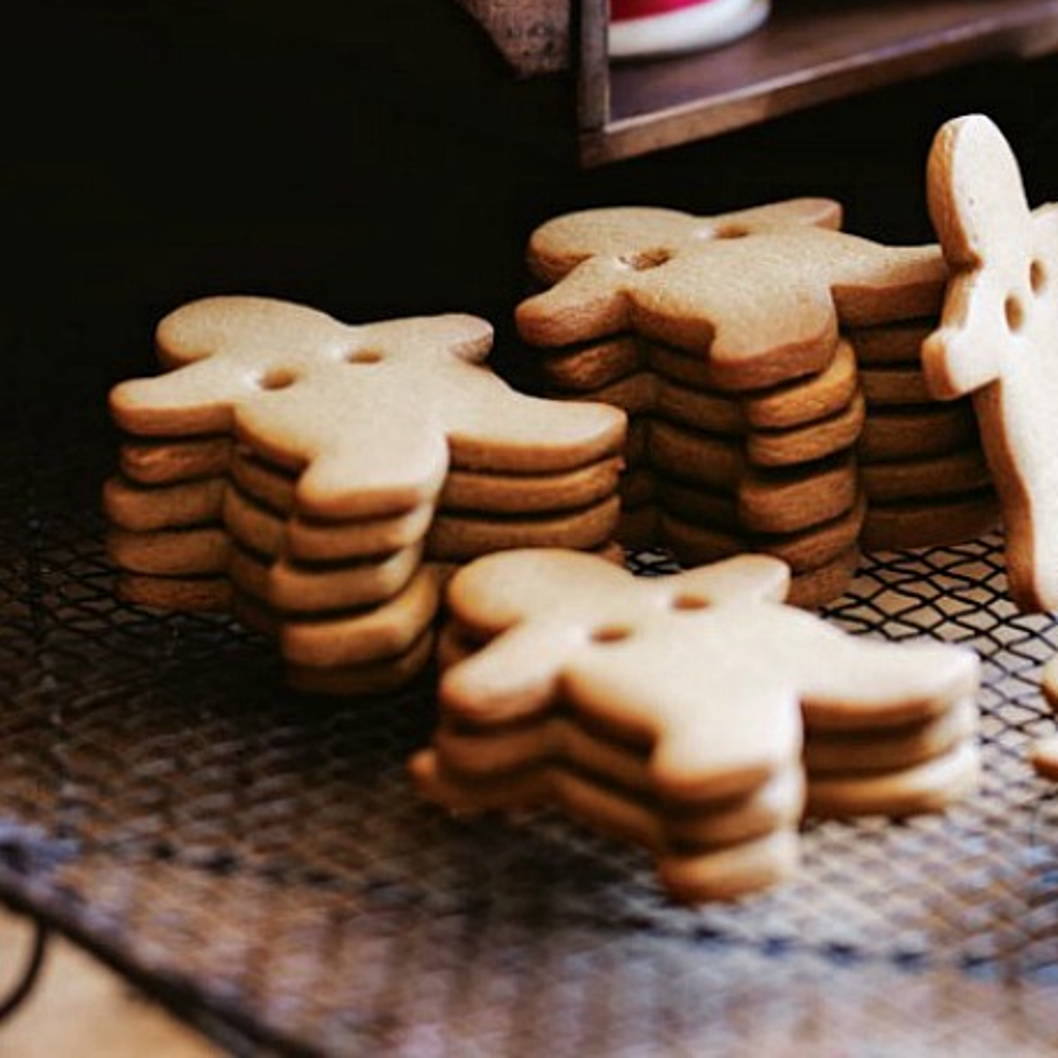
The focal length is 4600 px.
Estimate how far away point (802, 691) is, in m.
0.797
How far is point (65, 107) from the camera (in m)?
1.031
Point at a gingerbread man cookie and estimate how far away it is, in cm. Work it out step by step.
Position in the image: (353, 401)
Edges: (116, 387), (621, 443)
Span in the image = √((621 − 116)² + (443 − 387)²) = 508 px
Physical span ≈ 9.6 cm
Depth = focal length × physical span ÷ span in the image = 4600 × 9.6 ÷ 508 = 86.9 cm
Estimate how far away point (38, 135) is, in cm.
103.1
